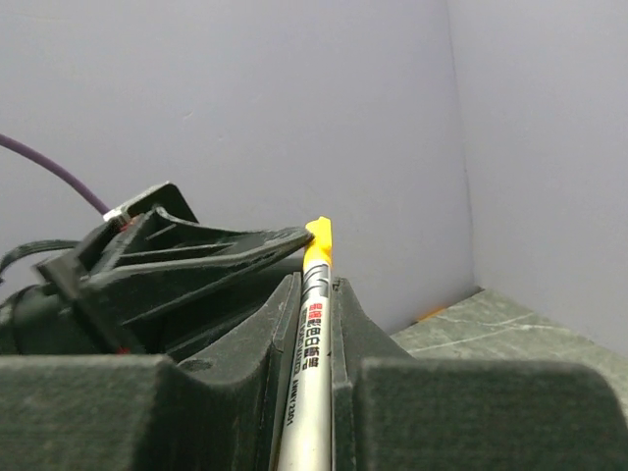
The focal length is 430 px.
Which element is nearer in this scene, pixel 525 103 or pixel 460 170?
pixel 525 103

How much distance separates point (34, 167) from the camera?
0.539m

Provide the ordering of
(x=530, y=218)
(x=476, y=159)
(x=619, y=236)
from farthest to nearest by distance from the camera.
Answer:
1. (x=476, y=159)
2. (x=530, y=218)
3. (x=619, y=236)

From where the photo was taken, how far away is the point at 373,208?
2.418 ft

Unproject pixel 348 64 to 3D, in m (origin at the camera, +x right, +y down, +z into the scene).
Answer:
(0.054, -0.264, 0.652)

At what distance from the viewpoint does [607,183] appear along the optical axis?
1.776 ft

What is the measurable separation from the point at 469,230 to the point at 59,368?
34.09 inches

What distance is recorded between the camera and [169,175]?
0.598m

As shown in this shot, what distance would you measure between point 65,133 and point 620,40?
679 mm

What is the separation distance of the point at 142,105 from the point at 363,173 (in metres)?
0.346

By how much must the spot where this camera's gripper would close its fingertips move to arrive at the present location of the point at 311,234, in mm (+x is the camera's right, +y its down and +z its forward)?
(-2, -19, 20)

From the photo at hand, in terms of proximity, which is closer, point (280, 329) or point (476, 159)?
point (280, 329)

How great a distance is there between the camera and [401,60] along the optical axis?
0.685 meters

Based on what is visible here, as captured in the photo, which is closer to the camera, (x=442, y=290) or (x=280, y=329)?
(x=280, y=329)

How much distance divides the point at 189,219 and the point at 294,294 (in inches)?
7.45

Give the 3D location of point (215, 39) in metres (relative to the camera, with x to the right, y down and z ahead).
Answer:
(-0.132, -0.263, 0.575)

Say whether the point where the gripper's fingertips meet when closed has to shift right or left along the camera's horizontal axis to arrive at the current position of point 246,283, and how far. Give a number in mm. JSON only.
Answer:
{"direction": "left", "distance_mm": 29}

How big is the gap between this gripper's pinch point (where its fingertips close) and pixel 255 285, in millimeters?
39

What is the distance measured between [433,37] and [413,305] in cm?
48.6

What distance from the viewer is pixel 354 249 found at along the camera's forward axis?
0.744m

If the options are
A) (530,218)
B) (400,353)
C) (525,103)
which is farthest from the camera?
(530,218)

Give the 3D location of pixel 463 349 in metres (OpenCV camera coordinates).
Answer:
(0.249, 0.190, 0.694)

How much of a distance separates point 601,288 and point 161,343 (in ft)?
2.109

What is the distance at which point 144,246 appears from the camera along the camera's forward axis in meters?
0.209

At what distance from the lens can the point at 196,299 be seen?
175 mm

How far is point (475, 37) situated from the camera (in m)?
0.671

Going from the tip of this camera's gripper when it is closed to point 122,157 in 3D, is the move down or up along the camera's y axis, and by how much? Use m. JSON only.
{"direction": "up", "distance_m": 0.121}
